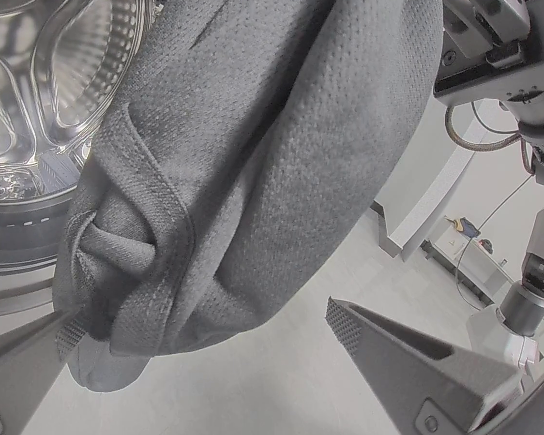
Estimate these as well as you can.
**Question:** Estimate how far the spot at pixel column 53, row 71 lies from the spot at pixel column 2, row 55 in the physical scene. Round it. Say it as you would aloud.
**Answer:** nine centimetres

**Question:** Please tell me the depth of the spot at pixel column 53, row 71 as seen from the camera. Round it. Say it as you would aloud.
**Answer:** twenty-seven centimetres

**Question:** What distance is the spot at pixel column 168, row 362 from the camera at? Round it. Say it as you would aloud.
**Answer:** forty-eight centimetres

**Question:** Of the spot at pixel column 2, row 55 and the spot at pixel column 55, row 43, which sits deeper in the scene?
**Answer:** the spot at pixel column 55, row 43

